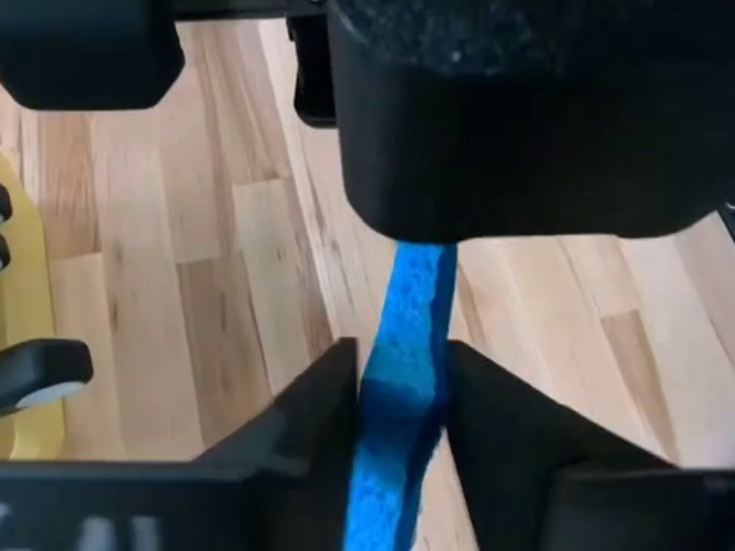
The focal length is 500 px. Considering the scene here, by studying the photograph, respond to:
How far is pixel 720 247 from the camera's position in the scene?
377mm

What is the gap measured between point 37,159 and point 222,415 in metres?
0.21

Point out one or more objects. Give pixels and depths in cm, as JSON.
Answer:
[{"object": "sponge", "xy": [405, 368], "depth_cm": 9.6}]

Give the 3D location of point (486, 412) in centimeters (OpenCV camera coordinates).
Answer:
(1.9, 2.2, 7.8)

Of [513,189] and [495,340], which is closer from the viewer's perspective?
[513,189]

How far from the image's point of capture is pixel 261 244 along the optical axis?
331 mm

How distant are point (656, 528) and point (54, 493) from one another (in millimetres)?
47

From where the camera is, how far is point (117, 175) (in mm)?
334

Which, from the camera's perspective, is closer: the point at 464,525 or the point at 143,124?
the point at 464,525

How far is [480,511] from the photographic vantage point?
82 millimetres

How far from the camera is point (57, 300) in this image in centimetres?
30.1

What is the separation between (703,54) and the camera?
0.04m

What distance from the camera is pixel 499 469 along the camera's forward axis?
74mm

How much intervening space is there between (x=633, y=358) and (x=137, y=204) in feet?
1.15

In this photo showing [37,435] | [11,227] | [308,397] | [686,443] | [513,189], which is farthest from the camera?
[686,443]

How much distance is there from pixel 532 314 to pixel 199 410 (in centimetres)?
22.3

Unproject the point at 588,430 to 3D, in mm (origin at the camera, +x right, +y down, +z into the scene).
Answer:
(30, 21, 67)

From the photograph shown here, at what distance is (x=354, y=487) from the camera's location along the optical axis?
0.09 meters
